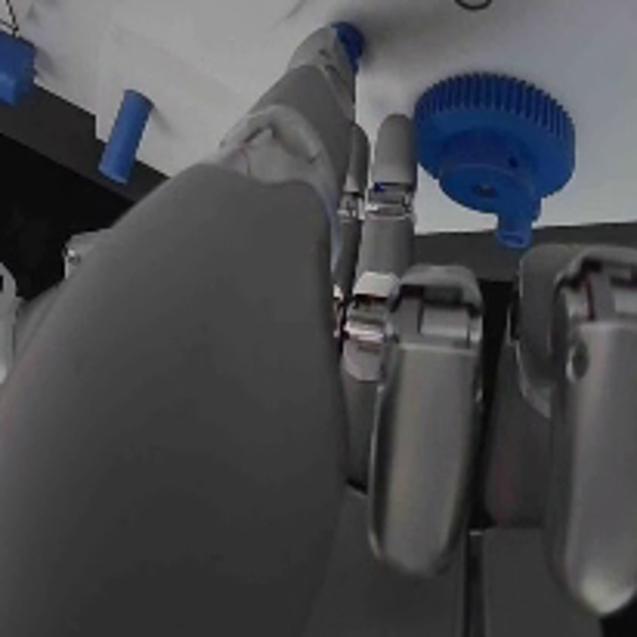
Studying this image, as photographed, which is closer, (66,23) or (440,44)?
(440,44)

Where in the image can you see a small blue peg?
(350, 44)

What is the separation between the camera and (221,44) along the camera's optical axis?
14.4 centimetres

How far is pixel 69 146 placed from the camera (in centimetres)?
41.1

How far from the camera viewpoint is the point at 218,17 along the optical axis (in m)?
0.127

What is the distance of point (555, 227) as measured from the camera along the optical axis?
20.7cm

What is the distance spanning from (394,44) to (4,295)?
295 millimetres

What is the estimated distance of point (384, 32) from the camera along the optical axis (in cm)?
11.4

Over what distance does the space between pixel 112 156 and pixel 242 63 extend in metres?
0.076

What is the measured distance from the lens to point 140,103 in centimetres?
17.6

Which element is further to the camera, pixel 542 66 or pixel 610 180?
pixel 610 180

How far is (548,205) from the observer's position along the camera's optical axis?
0.575 feet

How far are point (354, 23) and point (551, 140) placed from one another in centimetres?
6.9

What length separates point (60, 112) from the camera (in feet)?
0.991

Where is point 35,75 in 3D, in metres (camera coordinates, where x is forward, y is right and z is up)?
(0.228, -0.201, 0.136)

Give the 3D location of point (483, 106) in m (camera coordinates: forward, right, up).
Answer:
(0.115, 0.052, 0.049)

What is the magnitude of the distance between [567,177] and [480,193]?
0.032 metres
